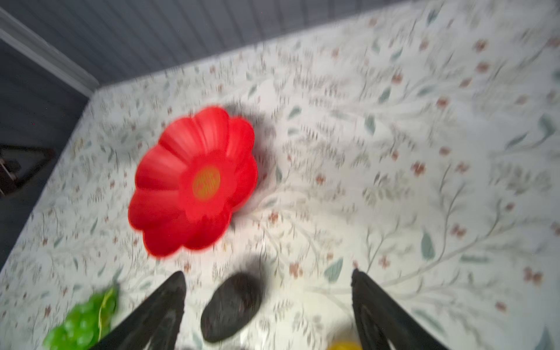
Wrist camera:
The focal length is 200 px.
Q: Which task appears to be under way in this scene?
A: The gripper seems to be reaching for the dark oval object, perhaps to move it into the bowl.
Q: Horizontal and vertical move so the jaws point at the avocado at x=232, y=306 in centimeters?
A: 4.3 cm left and 14.5 cm down
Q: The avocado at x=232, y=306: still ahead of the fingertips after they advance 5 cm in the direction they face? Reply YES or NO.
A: YES
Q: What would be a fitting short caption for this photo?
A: Red flower-shaped bowl and dark oval object on a floral cloth
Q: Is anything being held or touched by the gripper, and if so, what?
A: Nothing that can be seen
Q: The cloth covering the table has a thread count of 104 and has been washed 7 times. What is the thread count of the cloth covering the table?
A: 104
